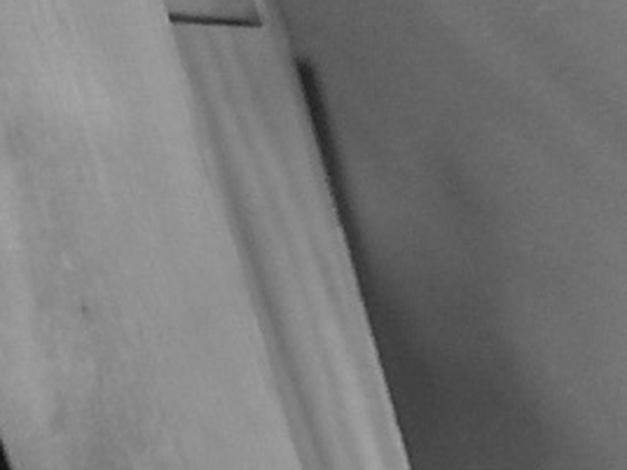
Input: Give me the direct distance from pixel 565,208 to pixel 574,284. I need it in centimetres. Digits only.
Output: 3.0
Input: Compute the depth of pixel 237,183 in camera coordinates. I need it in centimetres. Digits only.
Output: 34.2
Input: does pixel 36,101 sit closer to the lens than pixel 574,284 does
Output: Yes.
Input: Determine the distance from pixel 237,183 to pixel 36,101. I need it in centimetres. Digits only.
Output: 15.5
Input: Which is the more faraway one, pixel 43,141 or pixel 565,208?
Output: pixel 565,208
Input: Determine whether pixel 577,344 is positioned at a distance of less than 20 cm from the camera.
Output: No.
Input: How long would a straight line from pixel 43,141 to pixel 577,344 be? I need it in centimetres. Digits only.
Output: 23.8
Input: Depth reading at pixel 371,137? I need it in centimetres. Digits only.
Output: 39.2
